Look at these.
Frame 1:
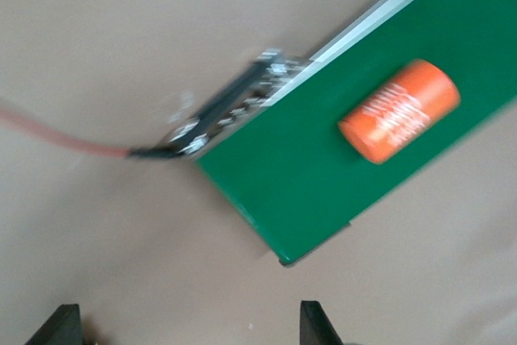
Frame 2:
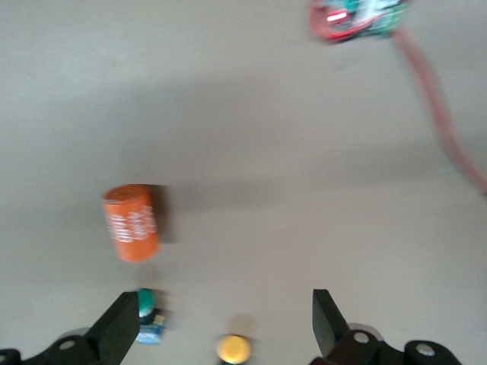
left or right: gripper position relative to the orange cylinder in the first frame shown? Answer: left
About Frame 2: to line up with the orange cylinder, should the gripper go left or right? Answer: left
